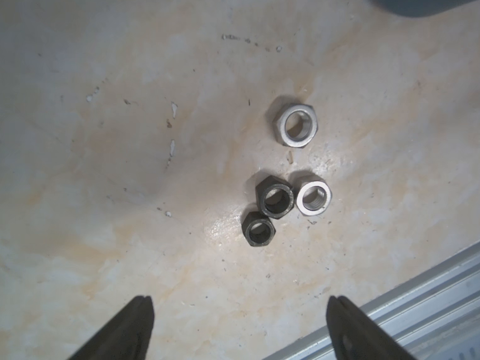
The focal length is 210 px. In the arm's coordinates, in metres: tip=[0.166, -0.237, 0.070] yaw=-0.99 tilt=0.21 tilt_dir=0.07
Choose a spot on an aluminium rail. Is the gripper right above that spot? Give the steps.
Aluminium rail: at (447, 293)
Where the gripper would land: (225, 231)
Gap right in the picture ≈ 0.201 m
Gap up in the picture ≈ -0.069 m
Picture right, in the arm's axes = (cos(yaw), sin(yaw)) = (cos(-0.99), sin(-0.99)) = (0.549, -0.836)
Picture up, in the arm's axes = (-sin(yaw), cos(yaw)) = (0.836, 0.549)
Move = gap right × picture right + gap up × picture up = 0.201 × (0.549, -0.836) + (-0.069) × (0.836, 0.549) = (0.053, -0.206) m
Target = tip + move = (0.166, -0.237) + (0.053, -0.206) = (0.219, -0.443) m
Distance to move = √(0.053² + (-0.206)²) = 0.213 m
Lined up (within 0.02 m)? 0.213 ≥ 0.02, so no
